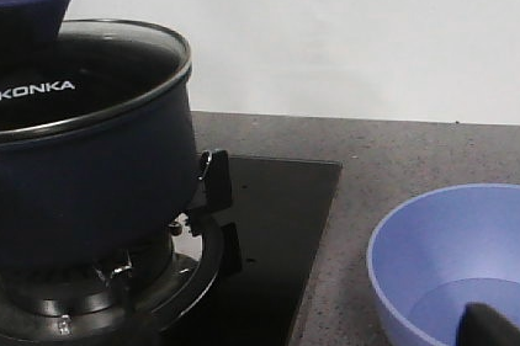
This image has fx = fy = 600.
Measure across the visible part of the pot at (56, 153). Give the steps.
Real size ≈ 11.9 cm
Opposite edges: (47, 47), (60, 266)
Apparent size = √((60 - 47)² + (266 - 47)²) = 219 px
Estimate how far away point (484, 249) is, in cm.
38.3
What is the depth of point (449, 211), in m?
0.37
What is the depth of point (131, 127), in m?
0.31
